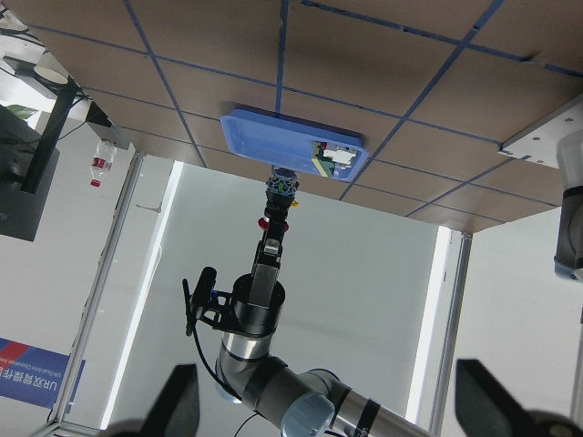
<question>How far away does pixel 453,339 sit from the point where this was shot in metres?</question>
<answer>1.43 meters</answer>
<question>Range to pixel 142,138 in metres?</question>
<answer>1.30 meters</answer>
<question>Distance of pixel 210,49 from the lens in metres?</question>
<answer>0.71 meters</answer>
<question>Next, the distance between pixel 487,72 and pixel 453,339. [metres]</question>
<answer>1.07 meters</answer>
<question>Does the gap between the lens and pixel 332,336 exceed 5 meters? True or false?</question>
<answer>false</answer>
